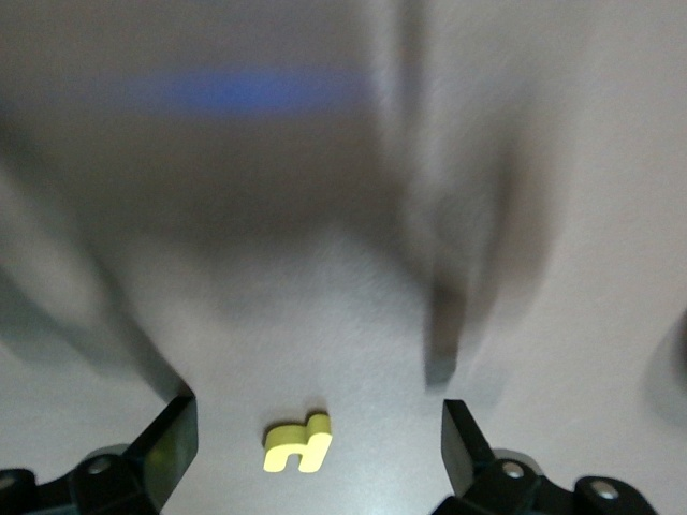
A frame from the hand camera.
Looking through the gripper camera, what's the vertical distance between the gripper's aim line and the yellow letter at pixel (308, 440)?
Estimate: 0.4 centimeters down.
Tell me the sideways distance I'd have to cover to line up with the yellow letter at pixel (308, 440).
0.4 centimeters to the left, more or less.
